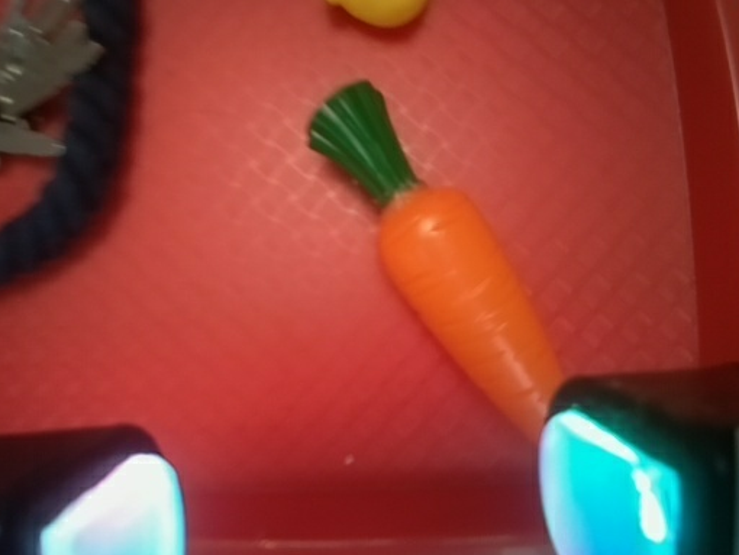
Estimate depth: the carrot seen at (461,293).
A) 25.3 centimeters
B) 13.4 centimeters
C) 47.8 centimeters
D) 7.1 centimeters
B

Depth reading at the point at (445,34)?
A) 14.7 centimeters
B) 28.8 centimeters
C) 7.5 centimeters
A

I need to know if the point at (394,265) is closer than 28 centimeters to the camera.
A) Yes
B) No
A

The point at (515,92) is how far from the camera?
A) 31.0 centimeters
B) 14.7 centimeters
B

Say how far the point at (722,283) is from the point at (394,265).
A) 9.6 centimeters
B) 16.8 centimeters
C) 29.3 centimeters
A

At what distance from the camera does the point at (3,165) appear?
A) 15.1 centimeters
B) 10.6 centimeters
A

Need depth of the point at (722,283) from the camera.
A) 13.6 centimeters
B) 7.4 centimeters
A

